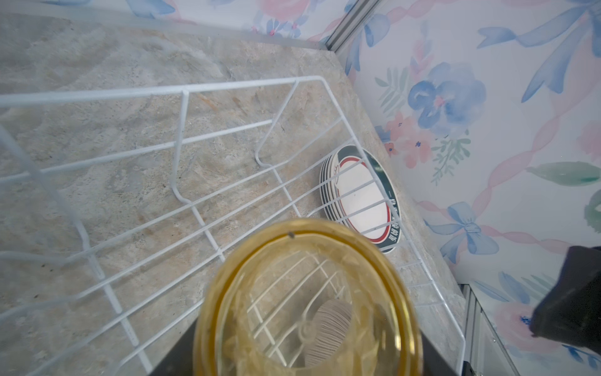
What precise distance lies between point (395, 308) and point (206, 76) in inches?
12.91

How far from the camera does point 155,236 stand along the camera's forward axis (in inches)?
7.76

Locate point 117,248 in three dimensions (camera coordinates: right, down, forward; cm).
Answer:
(-15.1, 4.4, 17.9)

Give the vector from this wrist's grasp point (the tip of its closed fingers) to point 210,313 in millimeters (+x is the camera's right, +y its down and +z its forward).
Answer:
(-24, -19, -33)

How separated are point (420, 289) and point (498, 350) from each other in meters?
0.392

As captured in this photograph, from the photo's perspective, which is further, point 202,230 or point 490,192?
point 490,192

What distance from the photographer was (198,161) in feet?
0.802

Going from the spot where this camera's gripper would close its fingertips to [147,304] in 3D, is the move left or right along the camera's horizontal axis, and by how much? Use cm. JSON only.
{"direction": "left", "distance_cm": 12.5}

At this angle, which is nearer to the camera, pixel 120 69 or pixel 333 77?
pixel 120 69

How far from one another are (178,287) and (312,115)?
1.105 feet

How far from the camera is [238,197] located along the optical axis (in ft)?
0.850

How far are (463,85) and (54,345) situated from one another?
689mm

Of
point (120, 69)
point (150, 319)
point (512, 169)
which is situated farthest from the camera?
point (512, 169)

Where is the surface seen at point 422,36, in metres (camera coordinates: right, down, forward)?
(0.285, -0.328, 0.472)

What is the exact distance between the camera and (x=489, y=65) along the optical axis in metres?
0.419

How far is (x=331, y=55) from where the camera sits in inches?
21.14

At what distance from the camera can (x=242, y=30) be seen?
1.263ft

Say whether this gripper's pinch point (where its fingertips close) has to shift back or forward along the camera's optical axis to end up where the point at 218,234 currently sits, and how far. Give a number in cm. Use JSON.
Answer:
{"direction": "forward", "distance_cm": 13.8}

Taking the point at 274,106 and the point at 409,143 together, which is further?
the point at 409,143

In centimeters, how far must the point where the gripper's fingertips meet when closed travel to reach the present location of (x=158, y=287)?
15.5

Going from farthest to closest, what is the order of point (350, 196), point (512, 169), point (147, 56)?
point (512, 169), point (350, 196), point (147, 56)

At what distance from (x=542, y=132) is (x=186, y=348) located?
0.628 metres

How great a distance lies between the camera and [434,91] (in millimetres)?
491

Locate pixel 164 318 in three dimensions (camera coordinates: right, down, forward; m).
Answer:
(-0.114, 0.102, 0.182)

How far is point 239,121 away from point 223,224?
0.460 feet

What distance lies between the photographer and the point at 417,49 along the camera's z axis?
48.4cm

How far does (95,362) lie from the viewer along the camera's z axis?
5.96 inches
